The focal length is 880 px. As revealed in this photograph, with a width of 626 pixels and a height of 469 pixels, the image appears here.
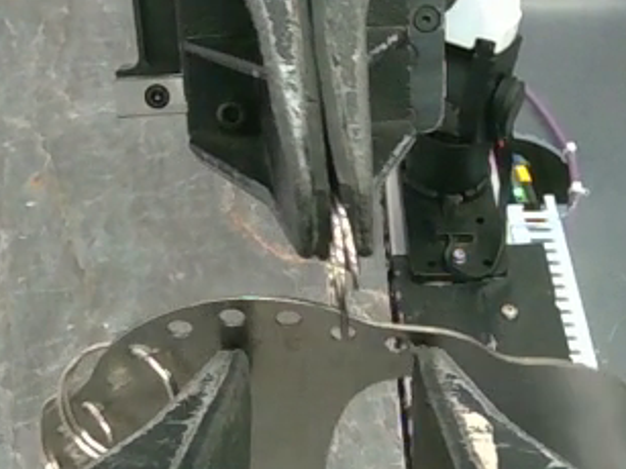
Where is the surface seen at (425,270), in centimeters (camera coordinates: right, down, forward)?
(7.9, 2.5, 61.8)

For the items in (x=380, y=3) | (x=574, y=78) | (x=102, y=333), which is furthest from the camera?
(x=574, y=78)

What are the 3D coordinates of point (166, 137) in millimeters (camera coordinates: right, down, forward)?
(-118, -78, 718)

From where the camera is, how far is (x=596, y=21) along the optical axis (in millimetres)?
823

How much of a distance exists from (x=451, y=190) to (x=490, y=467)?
55.8cm

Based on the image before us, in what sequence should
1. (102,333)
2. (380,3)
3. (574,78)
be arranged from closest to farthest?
(380,3), (102,333), (574,78)

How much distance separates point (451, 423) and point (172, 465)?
0.034 metres

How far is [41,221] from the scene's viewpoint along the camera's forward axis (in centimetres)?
65.9

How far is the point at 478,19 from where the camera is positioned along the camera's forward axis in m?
0.535

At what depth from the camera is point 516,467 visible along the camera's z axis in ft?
0.302

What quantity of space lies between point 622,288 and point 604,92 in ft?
0.709

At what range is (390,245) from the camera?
0.649 m

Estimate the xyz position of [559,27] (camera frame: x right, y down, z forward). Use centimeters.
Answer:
(23.0, -19.2, 81.7)

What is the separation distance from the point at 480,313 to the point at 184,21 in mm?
442

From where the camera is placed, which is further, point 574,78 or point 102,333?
point 574,78

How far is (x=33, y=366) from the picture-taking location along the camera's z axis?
1.888 feet

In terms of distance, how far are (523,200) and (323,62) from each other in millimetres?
548

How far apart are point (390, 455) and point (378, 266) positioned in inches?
5.90

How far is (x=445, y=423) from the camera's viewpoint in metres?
0.107

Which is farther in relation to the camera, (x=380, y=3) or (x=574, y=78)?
(x=574, y=78)

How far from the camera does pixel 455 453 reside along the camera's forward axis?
9.7 centimetres

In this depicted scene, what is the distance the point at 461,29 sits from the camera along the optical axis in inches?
21.28
